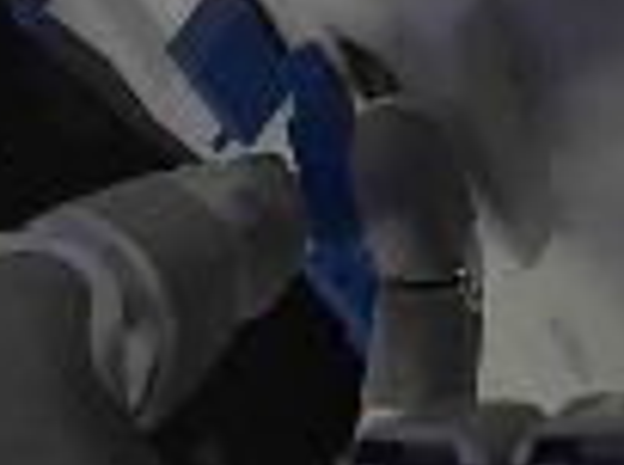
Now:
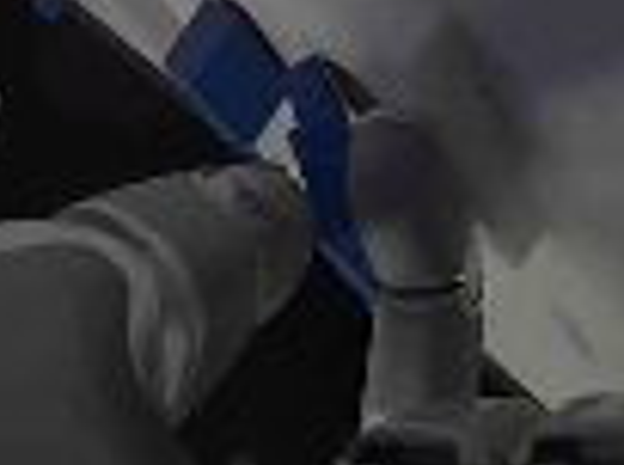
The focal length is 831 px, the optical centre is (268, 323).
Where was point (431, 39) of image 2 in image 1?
[467, 9]
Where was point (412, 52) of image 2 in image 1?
[447, 21]
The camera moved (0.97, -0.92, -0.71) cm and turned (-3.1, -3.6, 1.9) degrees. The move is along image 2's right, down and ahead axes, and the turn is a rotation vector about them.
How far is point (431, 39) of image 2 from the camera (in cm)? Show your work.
Same point in image 1: (467, 9)
Lens distortion: too large to triangulate
Estimated depth ≈ 10.7 cm
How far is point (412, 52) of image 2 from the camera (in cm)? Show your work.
Same point in image 1: (447, 21)
Lens distortion: too large to triangulate
Estimated depth ≈ 10.8 cm
